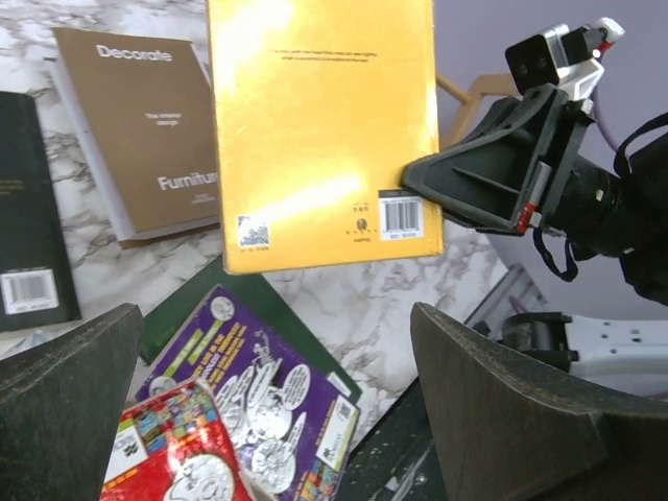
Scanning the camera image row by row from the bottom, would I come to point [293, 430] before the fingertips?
yes
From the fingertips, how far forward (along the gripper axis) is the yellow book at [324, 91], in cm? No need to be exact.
17
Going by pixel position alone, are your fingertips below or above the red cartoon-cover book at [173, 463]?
above
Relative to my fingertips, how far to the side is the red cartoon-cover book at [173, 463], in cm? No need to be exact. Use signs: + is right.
-7
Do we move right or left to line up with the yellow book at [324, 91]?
right
